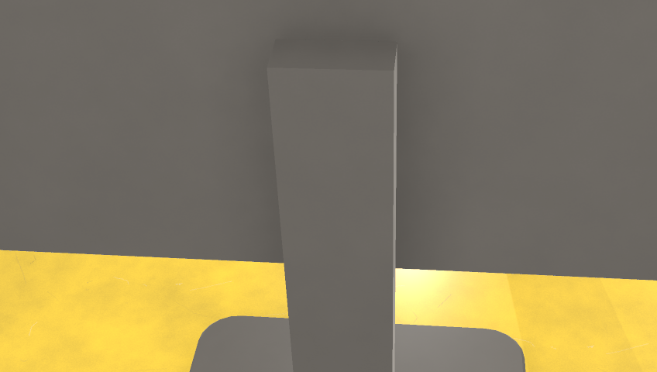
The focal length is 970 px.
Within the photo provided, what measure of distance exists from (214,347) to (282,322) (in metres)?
0.05

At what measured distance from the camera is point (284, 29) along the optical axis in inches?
17.30

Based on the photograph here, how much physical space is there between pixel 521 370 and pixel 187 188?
265mm

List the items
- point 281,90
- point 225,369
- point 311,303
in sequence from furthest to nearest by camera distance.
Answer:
point 225,369 > point 311,303 > point 281,90

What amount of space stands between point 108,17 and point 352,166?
5.14 inches

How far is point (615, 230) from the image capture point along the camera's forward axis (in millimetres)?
489

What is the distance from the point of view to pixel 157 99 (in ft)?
1.54

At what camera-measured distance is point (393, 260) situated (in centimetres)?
48.4

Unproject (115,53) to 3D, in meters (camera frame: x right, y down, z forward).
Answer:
(-0.100, -0.062, 0.457)

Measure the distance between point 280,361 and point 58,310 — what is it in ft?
0.58

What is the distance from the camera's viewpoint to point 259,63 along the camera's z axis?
1.482ft

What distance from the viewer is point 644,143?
1.496 ft

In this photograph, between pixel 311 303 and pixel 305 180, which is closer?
pixel 305 180

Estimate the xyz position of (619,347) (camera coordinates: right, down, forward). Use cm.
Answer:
(19.7, 10.9, 65.9)

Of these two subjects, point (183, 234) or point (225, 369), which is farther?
point (225, 369)

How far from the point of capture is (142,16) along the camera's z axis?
17.44 inches

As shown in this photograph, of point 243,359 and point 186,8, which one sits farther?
point 243,359

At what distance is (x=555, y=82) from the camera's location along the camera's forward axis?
0.44 m

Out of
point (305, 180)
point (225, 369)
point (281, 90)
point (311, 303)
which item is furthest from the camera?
point (225, 369)

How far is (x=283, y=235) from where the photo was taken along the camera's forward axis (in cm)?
48.0

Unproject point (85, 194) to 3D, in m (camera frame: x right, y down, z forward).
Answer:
(-0.128, 0.005, 0.513)

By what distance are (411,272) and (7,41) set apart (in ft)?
1.20

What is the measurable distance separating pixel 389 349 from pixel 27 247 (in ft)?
0.68
